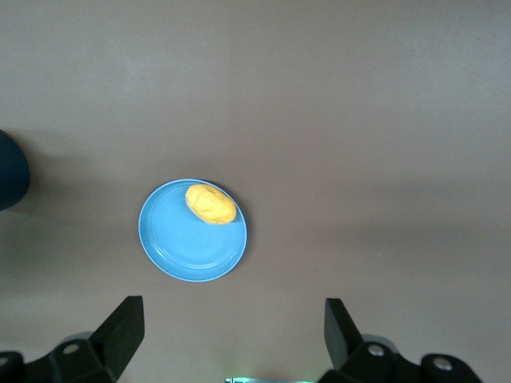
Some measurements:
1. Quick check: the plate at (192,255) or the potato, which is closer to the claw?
the potato
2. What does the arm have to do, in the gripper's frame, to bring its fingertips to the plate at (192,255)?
left 10.9 cm, down 10.8 cm, forward 41.2 cm
